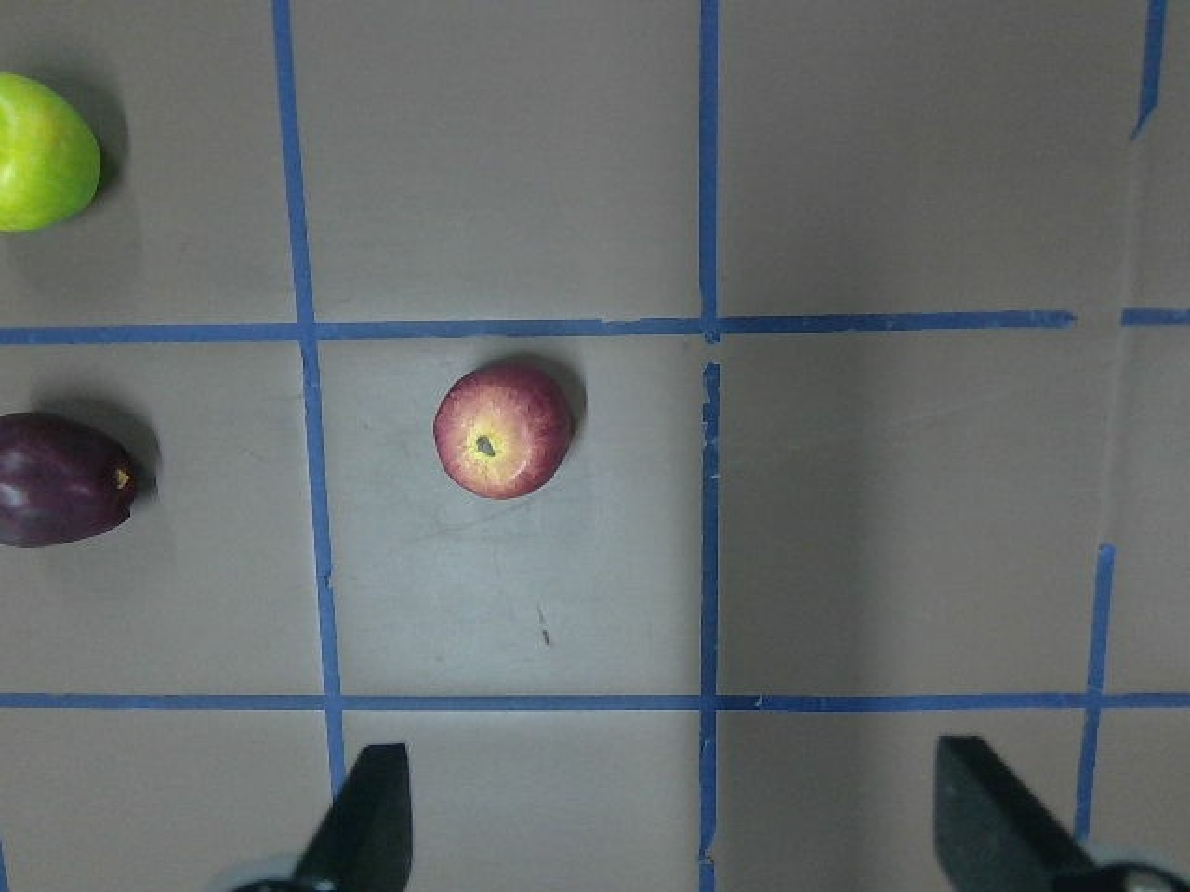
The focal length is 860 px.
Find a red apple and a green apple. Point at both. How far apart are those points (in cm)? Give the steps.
Red apple: at (502, 422), depth: about 45.7 cm
Green apple: at (47, 144), depth: about 44.6 cm
Difference across the image: about 27.7 cm
Depth difference = 45.7 - 44.6 = 1.1 cm
Straight-line distance = sqrt(difference across the image^2 + depth difference^2) = sqrt(27.7^2 + 1.1^2) = 27.7 cm
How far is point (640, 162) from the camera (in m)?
0.49
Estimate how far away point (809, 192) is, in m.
0.49
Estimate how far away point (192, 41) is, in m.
0.49
